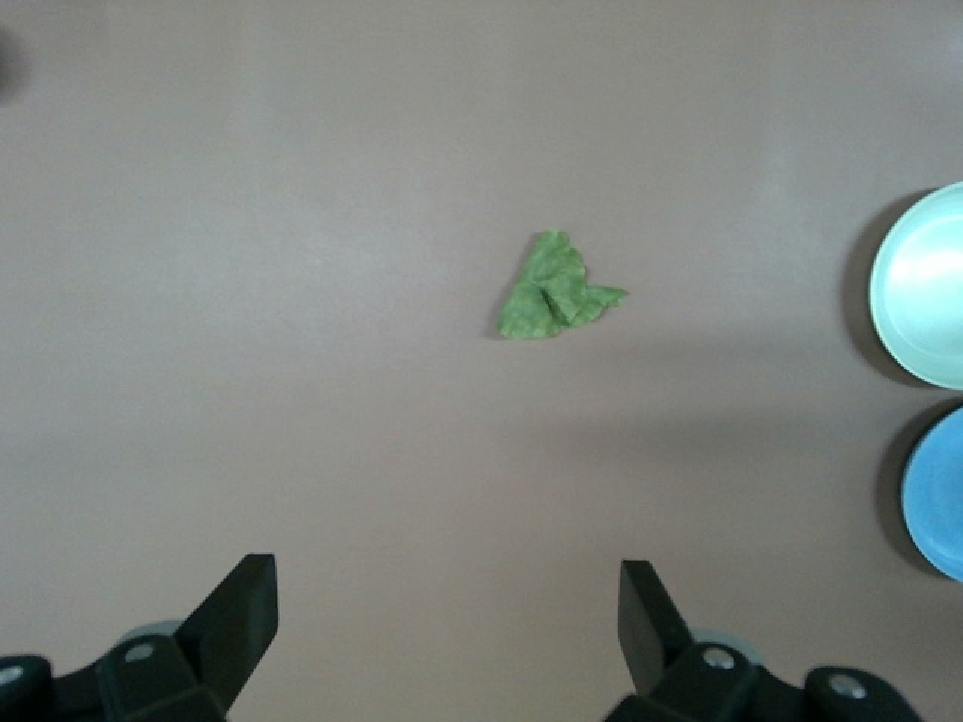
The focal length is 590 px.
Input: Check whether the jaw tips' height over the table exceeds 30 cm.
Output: yes
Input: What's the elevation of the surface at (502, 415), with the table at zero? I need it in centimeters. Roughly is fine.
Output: 0 cm
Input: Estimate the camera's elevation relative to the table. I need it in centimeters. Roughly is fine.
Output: 59 cm
